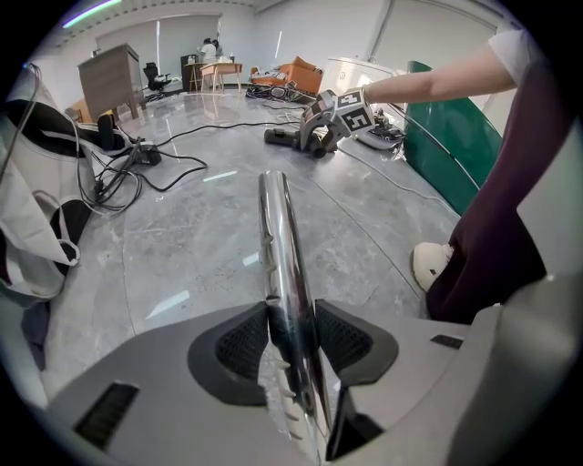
Euclidean the wand at pixel (279, 238)–the spot at (308, 354): 3 inches
camera-nearest of the spot at (335, 245) and the spot at (281, 270): the spot at (281, 270)
range to the spot at (308, 354): 3 inches
the spot at (250, 207) distance from lens: 9 inches
